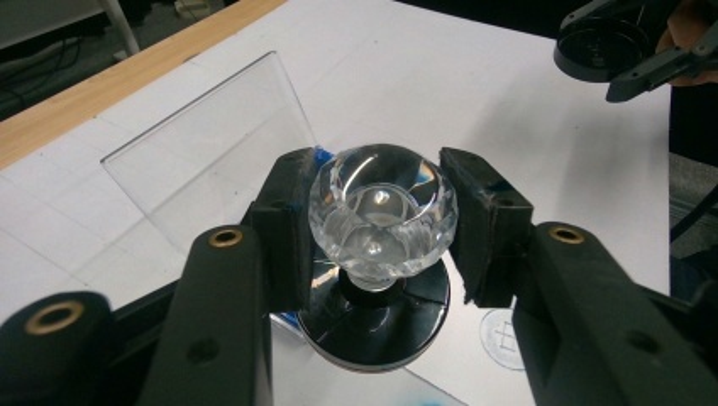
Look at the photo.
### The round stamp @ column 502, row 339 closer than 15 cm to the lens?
no

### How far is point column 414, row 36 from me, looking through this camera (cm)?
The camera is 47.4 cm from point column 414, row 36.

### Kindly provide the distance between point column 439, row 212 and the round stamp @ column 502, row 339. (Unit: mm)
They're about 172 mm apart.

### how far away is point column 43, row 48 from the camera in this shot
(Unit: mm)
I'd say 1543 mm.

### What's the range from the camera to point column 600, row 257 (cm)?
Somewhere near 7.0 cm.

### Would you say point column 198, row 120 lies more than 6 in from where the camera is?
yes

